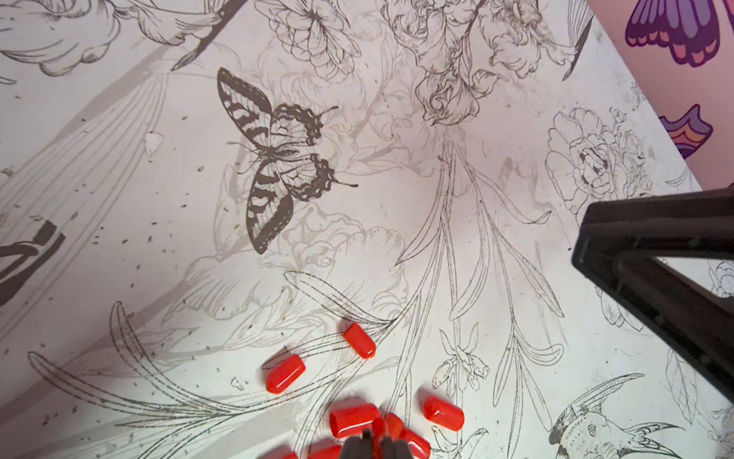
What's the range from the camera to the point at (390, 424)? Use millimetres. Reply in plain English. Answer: The point at (390, 424) is at a depth of 191mm.
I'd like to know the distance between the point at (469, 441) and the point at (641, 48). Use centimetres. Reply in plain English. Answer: A straight line from the point at (469, 441) to the point at (641, 48) would be 42.6cm long.
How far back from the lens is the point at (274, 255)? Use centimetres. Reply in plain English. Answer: The distance between the lens and the point at (274, 255) is 19.5cm.
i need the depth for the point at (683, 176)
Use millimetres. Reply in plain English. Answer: From the lens, the point at (683, 176) is about 383mm away.
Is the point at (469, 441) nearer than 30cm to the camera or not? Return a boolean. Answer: True
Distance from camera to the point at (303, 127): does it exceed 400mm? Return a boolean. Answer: False
